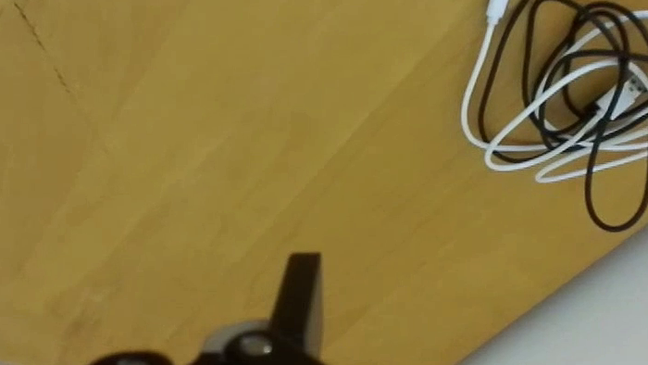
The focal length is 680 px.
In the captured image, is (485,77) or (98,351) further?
(98,351)

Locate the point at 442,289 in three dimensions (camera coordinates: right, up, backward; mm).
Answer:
(92, -83, -519)

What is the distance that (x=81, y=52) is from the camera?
15.61 inches

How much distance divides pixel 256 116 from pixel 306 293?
29.5cm

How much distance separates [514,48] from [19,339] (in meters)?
0.446

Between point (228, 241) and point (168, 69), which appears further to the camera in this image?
point (228, 241)

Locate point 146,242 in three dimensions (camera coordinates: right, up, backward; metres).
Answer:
(-0.125, -0.043, -0.492)

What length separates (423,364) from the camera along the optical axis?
57.8 cm

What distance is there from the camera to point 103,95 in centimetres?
41.5

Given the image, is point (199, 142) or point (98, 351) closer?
point (199, 142)

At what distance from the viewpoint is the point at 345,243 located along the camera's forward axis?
48.8 centimetres

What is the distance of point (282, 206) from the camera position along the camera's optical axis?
46.7 cm

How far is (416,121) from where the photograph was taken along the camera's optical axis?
42.1cm

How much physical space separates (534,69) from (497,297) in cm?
20.5

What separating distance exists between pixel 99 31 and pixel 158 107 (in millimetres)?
55

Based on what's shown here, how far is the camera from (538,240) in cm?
48.5

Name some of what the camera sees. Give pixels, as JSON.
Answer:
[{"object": "black looped cord", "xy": [624, 70]}]

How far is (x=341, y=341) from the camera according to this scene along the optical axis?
55.8 cm
